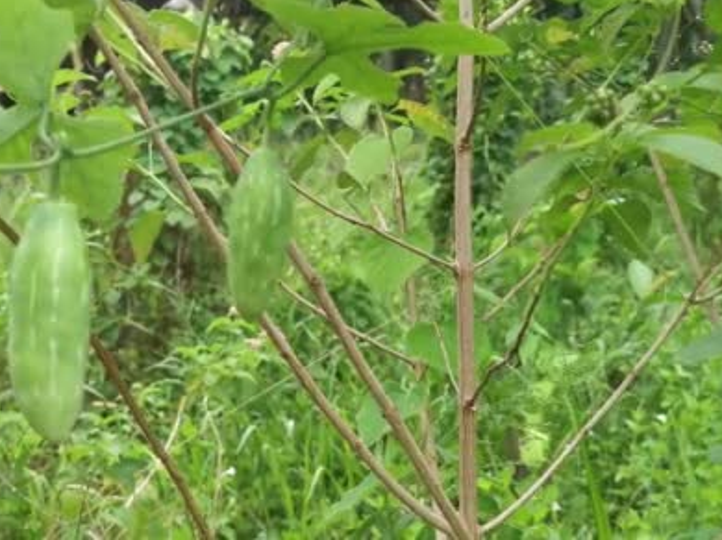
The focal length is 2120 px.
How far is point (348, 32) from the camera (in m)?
0.564
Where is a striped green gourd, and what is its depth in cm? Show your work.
Pixel: (50, 319)
Endpoints: (47, 439), (52, 202)
Apparent size = sqrt((52 - 47)**2 + (439 - 202)**2) = 237 px
Physical size ~ 5.6 cm
Depth = focal length * physical size / apparent size = 2120 * 5.6 / 237 = 50.1 cm
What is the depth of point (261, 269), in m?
0.550
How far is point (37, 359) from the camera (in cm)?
49.6
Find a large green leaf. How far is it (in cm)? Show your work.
Pixel: (378, 30)
Endpoints: (267, 10), (508, 50)
Apparent size = sqrt((508 - 267)**2 + (50 - 10)**2) = 244 px
Physical size ~ 6.5 cm
Depth = focal length * physical size / apparent size = 2120 * 6.5 / 244 = 56.5 cm
